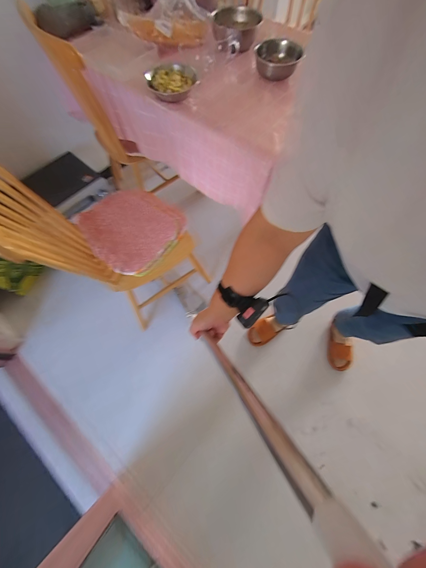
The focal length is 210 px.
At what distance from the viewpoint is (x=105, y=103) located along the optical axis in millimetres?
876

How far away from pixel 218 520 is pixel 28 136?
6.491ft

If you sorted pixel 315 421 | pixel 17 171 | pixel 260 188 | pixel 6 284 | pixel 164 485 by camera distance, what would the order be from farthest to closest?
pixel 17 171 > pixel 6 284 > pixel 315 421 > pixel 164 485 > pixel 260 188

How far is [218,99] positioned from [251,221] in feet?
2.258

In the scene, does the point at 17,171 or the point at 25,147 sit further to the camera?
the point at 17,171

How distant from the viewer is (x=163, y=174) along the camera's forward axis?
168.9cm

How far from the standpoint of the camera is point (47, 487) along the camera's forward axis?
1088mm

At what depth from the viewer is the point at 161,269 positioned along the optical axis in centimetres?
92.0

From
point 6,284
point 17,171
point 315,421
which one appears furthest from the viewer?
point 17,171

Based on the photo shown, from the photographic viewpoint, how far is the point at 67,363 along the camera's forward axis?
3.239 ft

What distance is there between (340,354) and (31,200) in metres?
1.466

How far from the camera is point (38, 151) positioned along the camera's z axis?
3.977 feet

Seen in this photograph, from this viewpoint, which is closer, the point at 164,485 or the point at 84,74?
the point at 84,74

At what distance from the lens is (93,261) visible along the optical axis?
83.5 centimetres

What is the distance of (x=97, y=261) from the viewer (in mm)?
881

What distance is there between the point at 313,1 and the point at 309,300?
144.1 centimetres

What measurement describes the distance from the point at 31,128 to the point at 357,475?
225.3cm

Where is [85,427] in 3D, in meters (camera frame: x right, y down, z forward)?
(-0.538, 0.604, 0.904)

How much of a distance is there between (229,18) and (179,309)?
1315 millimetres

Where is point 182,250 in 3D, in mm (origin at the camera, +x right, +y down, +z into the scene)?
(-134, -144, 927)

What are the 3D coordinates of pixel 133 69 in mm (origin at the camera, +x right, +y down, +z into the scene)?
(-303, -817, 817)

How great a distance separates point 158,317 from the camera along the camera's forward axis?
1.189 meters

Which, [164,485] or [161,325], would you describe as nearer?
[164,485]
